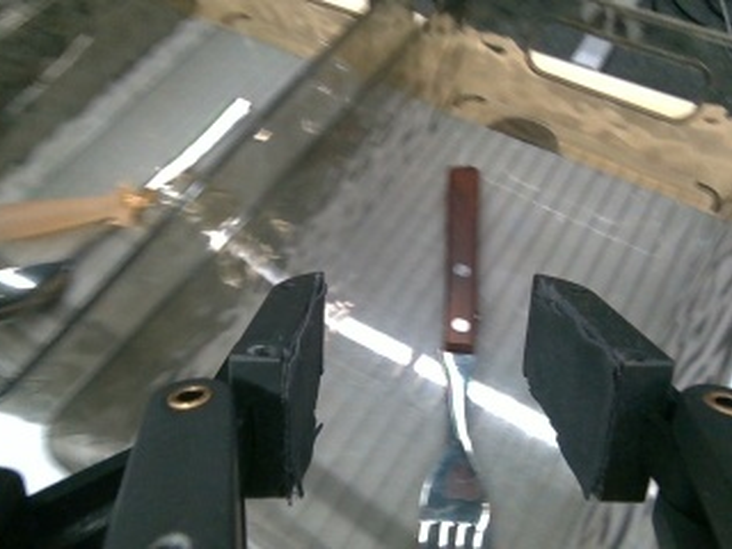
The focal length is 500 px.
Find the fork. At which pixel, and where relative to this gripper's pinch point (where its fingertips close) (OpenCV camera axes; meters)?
[458,378], offset (0.027, 0.037, 0.095)

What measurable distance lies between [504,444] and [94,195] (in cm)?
25.0

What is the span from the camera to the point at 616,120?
0.810ft

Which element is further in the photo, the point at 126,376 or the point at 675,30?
the point at 675,30

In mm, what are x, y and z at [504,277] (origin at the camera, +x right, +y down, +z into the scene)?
(65, 2, 232)

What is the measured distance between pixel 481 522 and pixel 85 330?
0.505 feet

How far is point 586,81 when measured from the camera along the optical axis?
0.246m

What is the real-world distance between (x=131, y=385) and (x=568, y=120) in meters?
0.239

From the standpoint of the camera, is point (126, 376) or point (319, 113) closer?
point (126, 376)

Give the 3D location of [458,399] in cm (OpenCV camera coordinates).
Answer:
(3.8, 5.1, 20.3)

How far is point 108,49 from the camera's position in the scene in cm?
30.5

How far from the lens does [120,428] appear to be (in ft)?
0.506

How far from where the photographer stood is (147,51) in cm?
32.2

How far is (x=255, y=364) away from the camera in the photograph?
0.070 meters

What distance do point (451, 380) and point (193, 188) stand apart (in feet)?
0.415

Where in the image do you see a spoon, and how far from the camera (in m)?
[1, 287], 0.236 m

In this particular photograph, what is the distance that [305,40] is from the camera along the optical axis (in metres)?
0.316

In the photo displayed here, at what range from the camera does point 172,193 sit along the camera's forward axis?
276 millimetres

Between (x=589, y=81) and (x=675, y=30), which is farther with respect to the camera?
(x=589, y=81)
